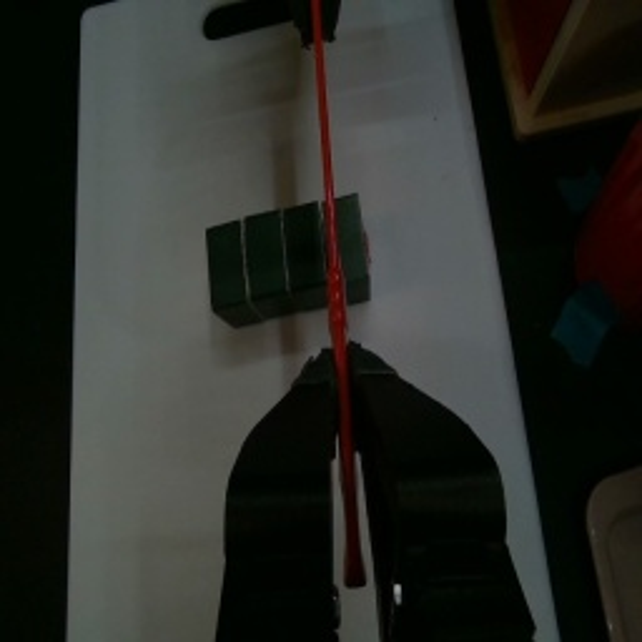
1. Please report how much more distance separates the camera from the surface at (x=432, y=71) than from the surface at (x=337, y=377).
A. 14.7 centimetres
B. 21.6 centimetres
A. 14.7 centimetres
2. In the actual world, the surface at (x=56, y=304) is how far from the surface at (x=460, y=229)?
A. 41.4 centimetres
B. 27.2 centimetres
B. 27.2 centimetres
3. Estimate, in the real 3D scene, the distance from the surface at (x=432, y=71) to the surface at (x=520, y=292).
A. 7.8 centimetres
B. 12.6 centimetres
C. 20.4 centimetres
D. 4.8 centimetres
B. 12.6 centimetres
4. From the camera's point of view, which is nearer: the surface at (x=415, y=425) or the surface at (x=56, y=304)?
A. the surface at (x=56, y=304)
B. the surface at (x=415, y=425)
B. the surface at (x=415, y=425)
5. What distance separates the surface at (x=520, y=292) from the camera?
A. 23.2 centimetres
B. 41.0 centimetres
A. 23.2 centimetres
6. how far away is the surface at (x=219, y=379) from the camera in this shot
A. 52.4 centimetres
B. 11.4 centimetres
C. 5.3 centimetres
D. 24.5 centimetres
D. 24.5 centimetres
7. What distance is there between the surface at (x=415, y=425) and the surface at (x=337, y=377)?
A. 3.4 centimetres
B. 1.9 centimetres
A. 3.4 centimetres
8. For this image, determine the depth of the surface at (x=460, y=229).
A. 41.9 centimetres
B. 24.4 centimetres
B. 24.4 centimetres
